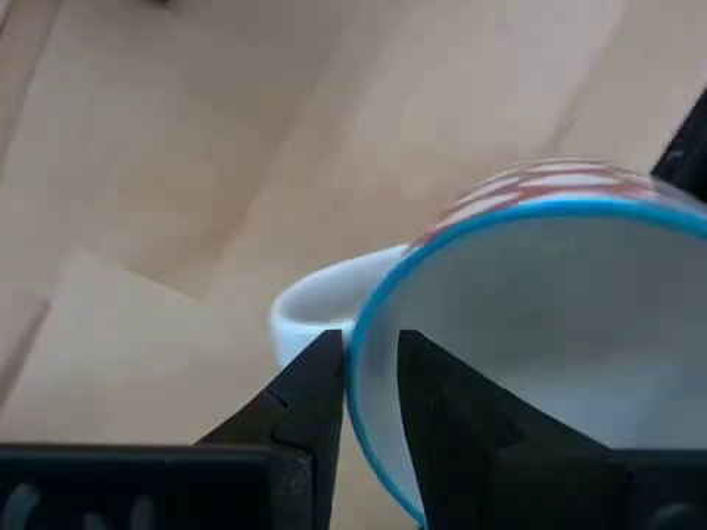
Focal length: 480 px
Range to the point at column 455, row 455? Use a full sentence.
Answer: The point at column 455, row 455 has a depth from the camera of 7.0 cm.
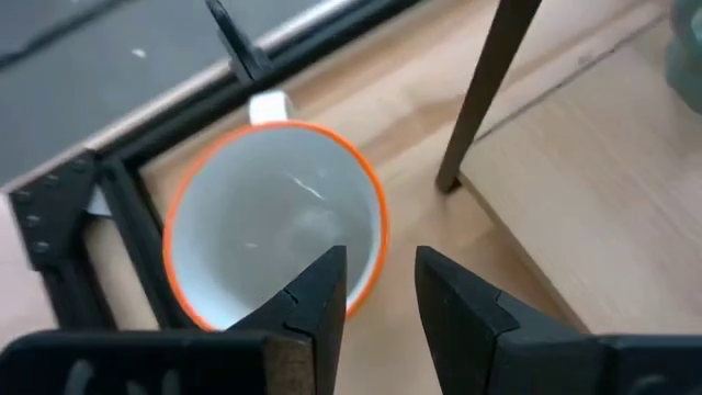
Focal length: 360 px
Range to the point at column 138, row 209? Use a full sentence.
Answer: The point at column 138, row 209 has a depth from the camera of 23.8 cm.
